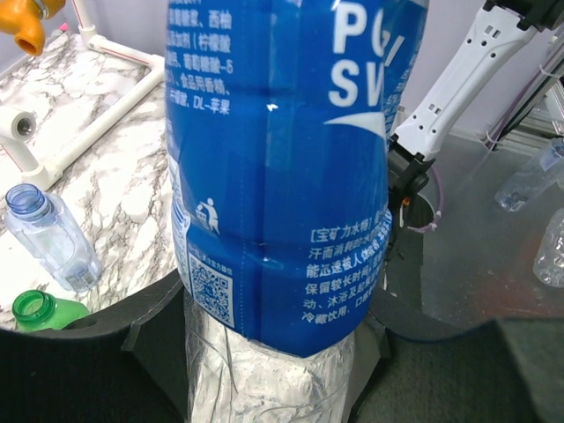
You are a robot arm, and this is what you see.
[request] quick q: the open green bottle at column 40, row 308 farther from cam than the blue-labelled bottle at column 282, row 159? Answer yes or no.
[reply] Yes
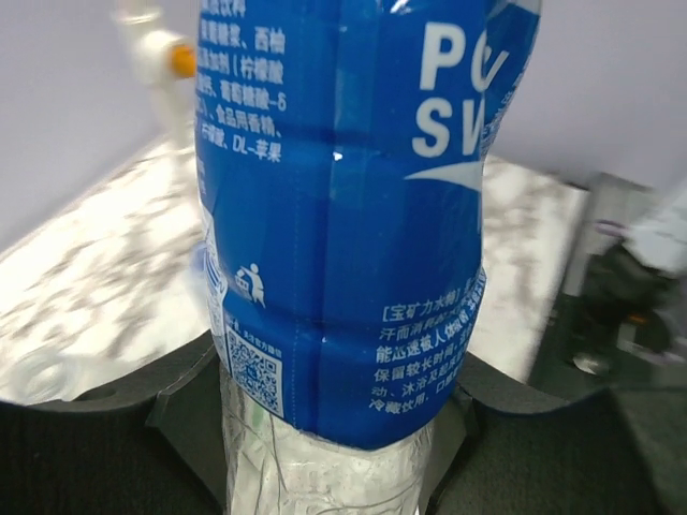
[request] quick q: the surface at column 524, row 200 farther from cam than the blue-labelled bottle at column 344, row 214? Answer yes or no.
[reply] Yes
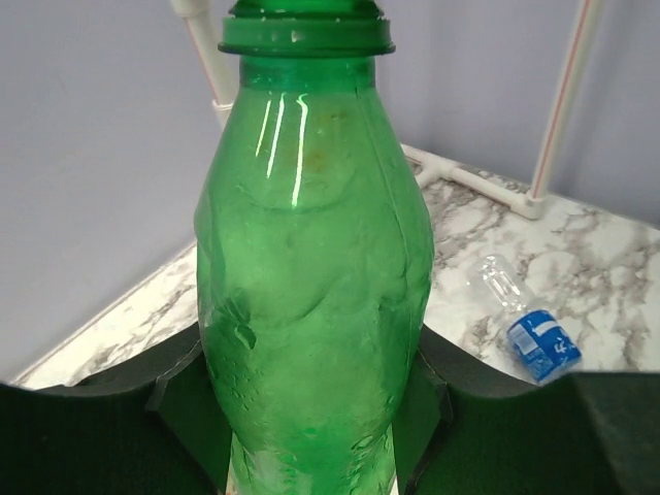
[request] quick q: the surface at column 580, row 144 farther from cam than the surface at column 354, row 189? Answer yes or no.
[reply] Yes
